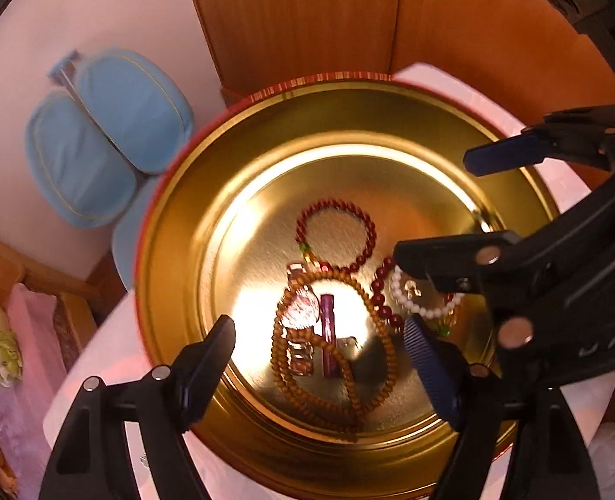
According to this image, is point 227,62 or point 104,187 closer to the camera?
point 104,187

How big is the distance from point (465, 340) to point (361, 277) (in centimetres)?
9.7

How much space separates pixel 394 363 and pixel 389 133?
7.56 inches

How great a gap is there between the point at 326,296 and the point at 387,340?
5.4 centimetres

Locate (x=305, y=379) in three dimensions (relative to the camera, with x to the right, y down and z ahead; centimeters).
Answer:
(-0.2, 9.1, 17.0)

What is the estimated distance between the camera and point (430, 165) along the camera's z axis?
21.6 centimetres

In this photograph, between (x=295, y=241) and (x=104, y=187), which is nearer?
(x=295, y=241)

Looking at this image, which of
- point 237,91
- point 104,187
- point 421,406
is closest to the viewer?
point 421,406

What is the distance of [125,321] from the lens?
0.200 meters

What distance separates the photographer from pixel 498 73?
0.852 ft

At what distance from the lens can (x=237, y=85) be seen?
0.852 m

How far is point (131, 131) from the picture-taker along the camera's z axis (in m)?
0.502

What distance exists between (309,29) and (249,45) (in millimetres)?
284

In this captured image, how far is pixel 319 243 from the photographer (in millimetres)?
206

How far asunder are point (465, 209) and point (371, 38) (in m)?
0.393

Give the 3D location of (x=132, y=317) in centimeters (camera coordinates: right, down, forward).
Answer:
(-16.2, 6.2, 20.1)

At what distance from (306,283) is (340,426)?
10.7 centimetres

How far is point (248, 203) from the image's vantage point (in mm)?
218

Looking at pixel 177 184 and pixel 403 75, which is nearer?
pixel 177 184

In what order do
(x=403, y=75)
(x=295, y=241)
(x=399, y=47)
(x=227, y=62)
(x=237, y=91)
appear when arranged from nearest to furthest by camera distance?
(x=295, y=241), (x=403, y=75), (x=399, y=47), (x=227, y=62), (x=237, y=91)

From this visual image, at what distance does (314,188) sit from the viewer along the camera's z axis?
8.76 inches

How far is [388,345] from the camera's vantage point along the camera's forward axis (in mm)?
172

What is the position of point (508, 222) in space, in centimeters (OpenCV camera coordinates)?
(16.3, -2.3, 16.9)
